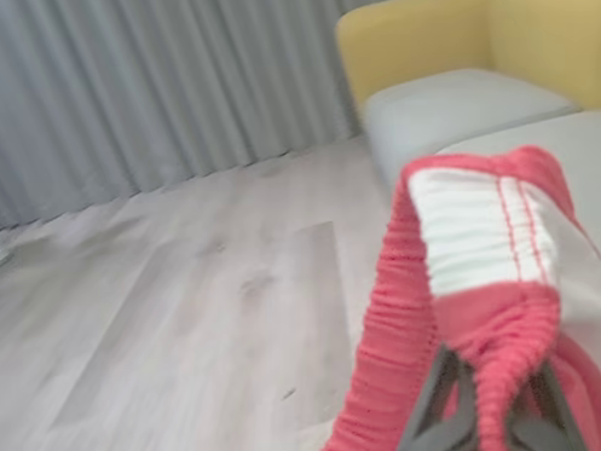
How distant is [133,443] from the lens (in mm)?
1405

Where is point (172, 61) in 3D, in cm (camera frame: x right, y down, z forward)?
(-63.7, -86.3, 358.9)

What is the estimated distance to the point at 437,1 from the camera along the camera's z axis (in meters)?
2.655

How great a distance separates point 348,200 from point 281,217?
289 mm

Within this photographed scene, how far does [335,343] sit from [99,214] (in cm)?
236.6

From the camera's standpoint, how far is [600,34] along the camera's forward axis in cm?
148.5

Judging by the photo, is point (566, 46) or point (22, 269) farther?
point (22, 269)

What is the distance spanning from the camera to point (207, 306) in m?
1.969

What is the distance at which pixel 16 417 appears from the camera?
5.582 feet

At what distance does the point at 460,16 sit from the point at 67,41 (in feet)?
6.774

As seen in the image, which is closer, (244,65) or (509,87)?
(509,87)

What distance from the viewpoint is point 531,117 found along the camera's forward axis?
1526 mm

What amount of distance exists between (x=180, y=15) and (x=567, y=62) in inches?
91.81

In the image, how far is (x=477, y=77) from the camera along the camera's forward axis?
2219mm

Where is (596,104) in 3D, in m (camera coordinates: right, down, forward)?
(0.830, -0.363, 1.580)

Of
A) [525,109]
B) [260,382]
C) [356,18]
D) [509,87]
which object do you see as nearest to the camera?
[260,382]

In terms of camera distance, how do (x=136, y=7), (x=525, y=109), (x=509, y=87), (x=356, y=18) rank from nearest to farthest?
(x=525, y=109) → (x=509, y=87) → (x=356, y=18) → (x=136, y=7)

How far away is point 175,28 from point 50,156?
3.221 feet

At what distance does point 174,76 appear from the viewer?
360.9 centimetres

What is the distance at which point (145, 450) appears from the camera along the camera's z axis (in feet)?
4.463

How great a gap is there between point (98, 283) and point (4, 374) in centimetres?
56.3

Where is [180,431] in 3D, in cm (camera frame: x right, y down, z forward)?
(-25.6, 45.3, 138.0)

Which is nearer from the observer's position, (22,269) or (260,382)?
(260,382)
